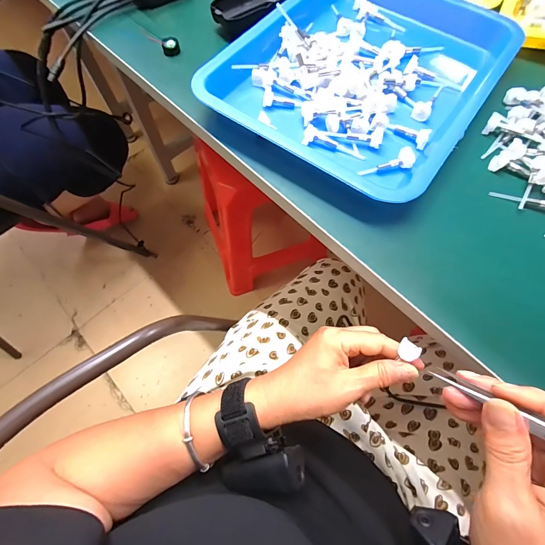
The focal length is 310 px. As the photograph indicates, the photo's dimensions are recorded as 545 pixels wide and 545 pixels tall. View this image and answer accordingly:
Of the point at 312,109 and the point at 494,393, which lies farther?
the point at 312,109

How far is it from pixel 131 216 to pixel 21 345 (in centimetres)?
56.3

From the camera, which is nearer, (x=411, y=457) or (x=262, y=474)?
(x=262, y=474)

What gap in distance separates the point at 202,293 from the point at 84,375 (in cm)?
75.0

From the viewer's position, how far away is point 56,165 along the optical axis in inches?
25.95

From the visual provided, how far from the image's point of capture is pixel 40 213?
807 millimetres

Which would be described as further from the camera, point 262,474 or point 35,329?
point 35,329

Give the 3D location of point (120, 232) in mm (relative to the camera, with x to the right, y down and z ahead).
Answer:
(-554, -145, 1112)

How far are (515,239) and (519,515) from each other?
22.6 centimetres

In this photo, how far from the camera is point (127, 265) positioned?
1.121 meters

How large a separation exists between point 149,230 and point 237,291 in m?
0.421

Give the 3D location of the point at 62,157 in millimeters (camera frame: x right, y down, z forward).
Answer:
(-437, -240, 637)

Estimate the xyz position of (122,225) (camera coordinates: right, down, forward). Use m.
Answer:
(-0.549, -0.171, 1.118)

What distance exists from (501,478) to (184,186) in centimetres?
130.0

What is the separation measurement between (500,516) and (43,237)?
1384 mm

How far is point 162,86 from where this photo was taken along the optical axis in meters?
0.361

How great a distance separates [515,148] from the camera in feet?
1.013

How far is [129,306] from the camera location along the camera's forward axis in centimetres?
105.6

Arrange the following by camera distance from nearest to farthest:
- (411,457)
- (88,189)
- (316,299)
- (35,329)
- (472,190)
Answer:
(472,190), (411,457), (316,299), (88,189), (35,329)

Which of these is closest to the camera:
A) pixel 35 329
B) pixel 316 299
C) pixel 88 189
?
pixel 316 299

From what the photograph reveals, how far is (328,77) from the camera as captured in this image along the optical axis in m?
0.341

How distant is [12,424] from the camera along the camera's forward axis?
304 mm

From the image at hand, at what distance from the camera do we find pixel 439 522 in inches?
9.37
